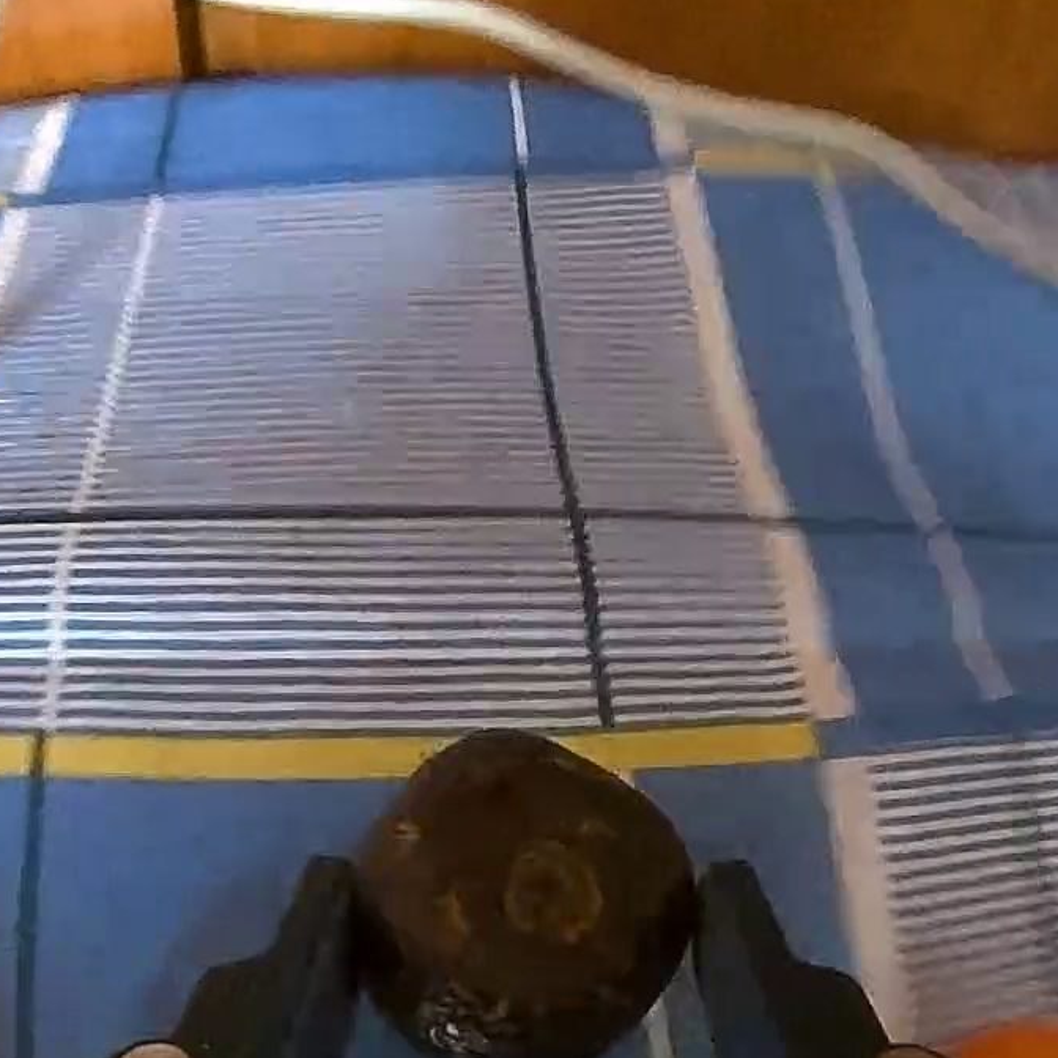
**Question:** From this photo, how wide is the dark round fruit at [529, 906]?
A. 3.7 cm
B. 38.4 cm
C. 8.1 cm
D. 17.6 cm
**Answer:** A. 3.7 cm

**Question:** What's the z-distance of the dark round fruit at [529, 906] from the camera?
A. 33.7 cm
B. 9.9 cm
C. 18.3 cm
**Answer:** B. 9.9 cm

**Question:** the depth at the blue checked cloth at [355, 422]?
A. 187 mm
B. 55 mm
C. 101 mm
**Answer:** A. 187 mm

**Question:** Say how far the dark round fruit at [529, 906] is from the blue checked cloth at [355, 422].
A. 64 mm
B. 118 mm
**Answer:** B. 118 mm

